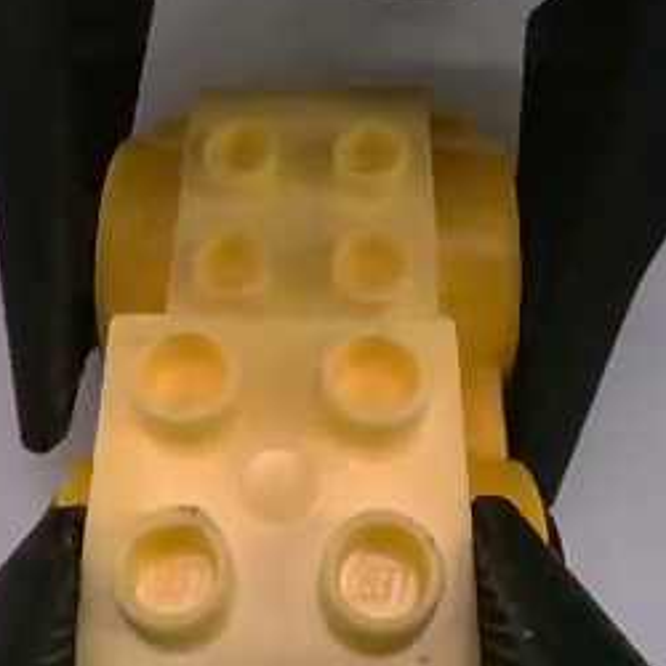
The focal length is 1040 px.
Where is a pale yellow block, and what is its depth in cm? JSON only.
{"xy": [278, 662], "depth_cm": 7.7}
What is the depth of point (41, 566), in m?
0.079
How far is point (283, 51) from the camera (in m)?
0.194
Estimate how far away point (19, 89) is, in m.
0.116
